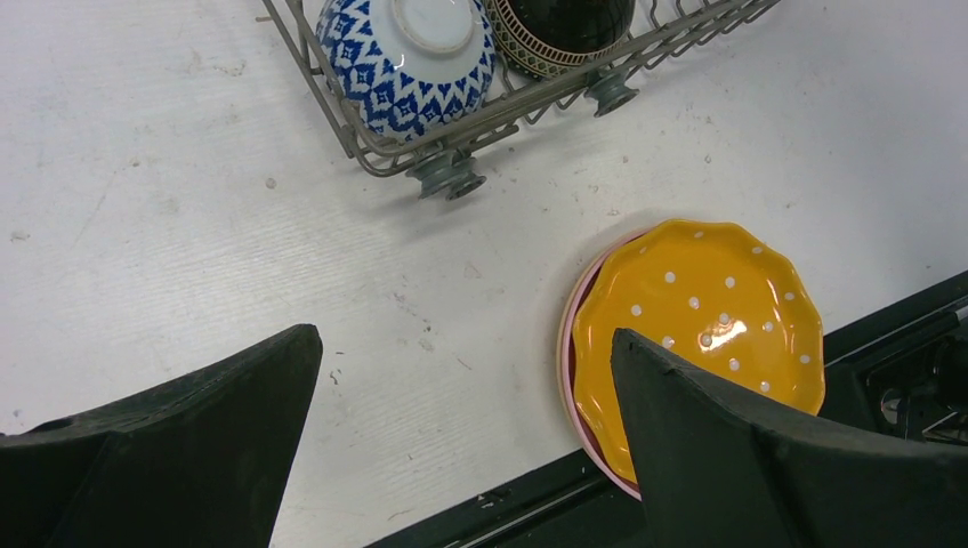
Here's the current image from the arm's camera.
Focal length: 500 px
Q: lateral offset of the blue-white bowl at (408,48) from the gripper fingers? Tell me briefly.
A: From here, 3.8 centimeters left.
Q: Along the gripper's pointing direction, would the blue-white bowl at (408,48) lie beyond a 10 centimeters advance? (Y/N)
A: Y
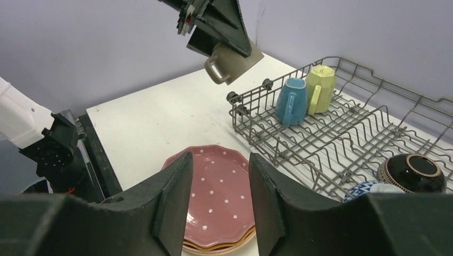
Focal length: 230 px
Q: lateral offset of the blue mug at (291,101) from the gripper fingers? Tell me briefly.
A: From here, 16.4 centimeters right.
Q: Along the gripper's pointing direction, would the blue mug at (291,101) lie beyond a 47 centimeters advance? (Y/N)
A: N
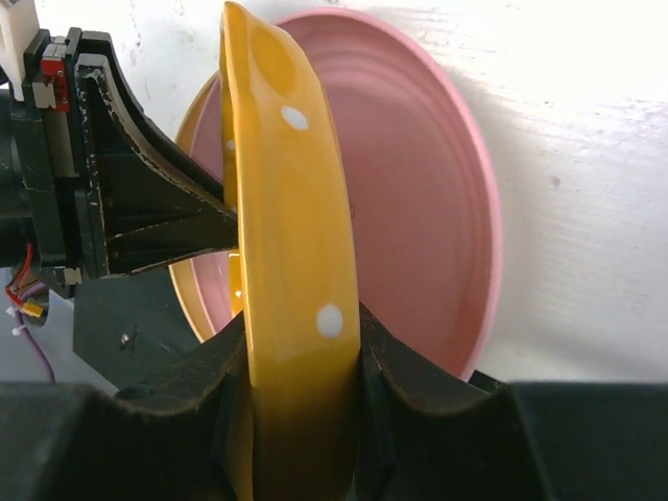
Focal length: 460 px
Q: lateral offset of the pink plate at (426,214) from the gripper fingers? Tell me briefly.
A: From here, 5.6 centimeters right.
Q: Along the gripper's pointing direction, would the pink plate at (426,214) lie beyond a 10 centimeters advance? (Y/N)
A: N
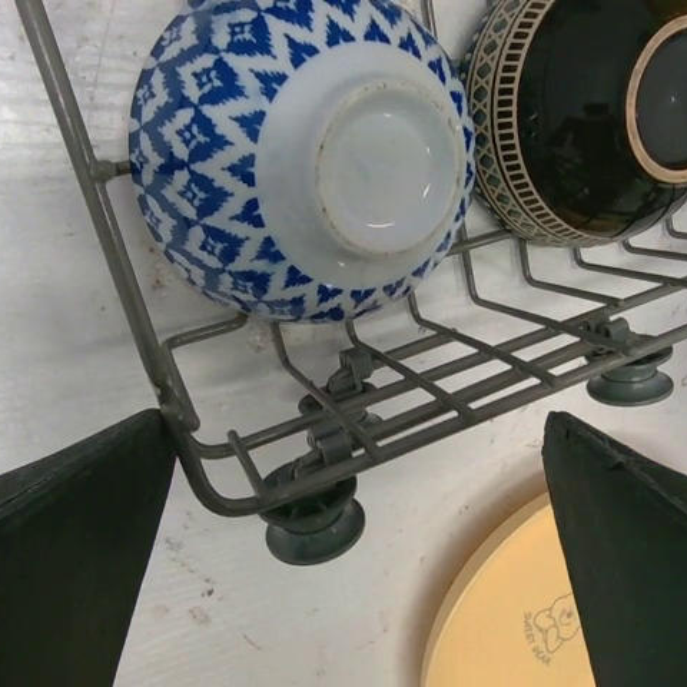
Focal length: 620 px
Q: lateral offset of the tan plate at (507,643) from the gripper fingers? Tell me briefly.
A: From here, 7.4 centimeters right.
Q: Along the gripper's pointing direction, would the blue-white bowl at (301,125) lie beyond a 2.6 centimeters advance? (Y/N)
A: Y
